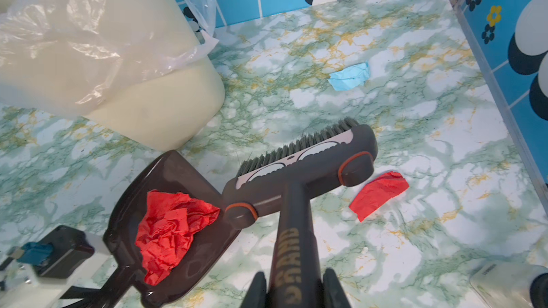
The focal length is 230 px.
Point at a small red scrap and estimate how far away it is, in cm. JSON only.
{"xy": [378, 190], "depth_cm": 33.8}
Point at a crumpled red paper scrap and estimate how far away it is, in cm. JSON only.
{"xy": [169, 227], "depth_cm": 28.9}
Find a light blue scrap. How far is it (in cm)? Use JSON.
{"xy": [350, 75], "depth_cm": 41.1}
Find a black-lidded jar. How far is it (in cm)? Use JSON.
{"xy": [527, 297], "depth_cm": 20.8}
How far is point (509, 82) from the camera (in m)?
0.401
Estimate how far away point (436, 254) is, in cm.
30.8
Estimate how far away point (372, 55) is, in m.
0.438
